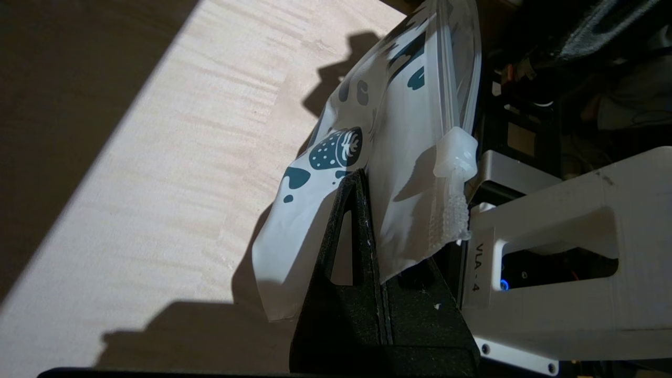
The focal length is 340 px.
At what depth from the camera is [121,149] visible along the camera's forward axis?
0.658ft

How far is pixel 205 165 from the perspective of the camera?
21.6 cm

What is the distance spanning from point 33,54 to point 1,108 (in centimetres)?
3.9

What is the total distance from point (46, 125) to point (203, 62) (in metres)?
0.10

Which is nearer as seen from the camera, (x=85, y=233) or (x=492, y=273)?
(x=85, y=233)

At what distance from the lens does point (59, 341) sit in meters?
0.16

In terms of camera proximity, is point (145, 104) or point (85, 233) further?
point (145, 104)

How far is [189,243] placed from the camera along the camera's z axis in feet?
0.65

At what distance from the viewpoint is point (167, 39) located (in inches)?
9.22

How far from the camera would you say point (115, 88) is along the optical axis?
0.21 meters

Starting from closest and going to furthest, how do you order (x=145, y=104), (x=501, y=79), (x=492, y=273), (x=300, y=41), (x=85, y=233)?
1. (x=85, y=233)
2. (x=145, y=104)
3. (x=300, y=41)
4. (x=492, y=273)
5. (x=501, y=79)

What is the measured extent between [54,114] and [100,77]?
34 mm

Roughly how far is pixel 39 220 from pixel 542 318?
1.291 feet

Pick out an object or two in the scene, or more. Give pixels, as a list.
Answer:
- white zip slider (455, 155)

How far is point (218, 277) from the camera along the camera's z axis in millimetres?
198

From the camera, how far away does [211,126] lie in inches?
8.88

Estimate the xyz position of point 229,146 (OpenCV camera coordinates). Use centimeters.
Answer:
(-7.1, -3.0, 22.6)

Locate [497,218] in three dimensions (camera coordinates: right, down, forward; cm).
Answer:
(20.5, 3.3, 43.3)
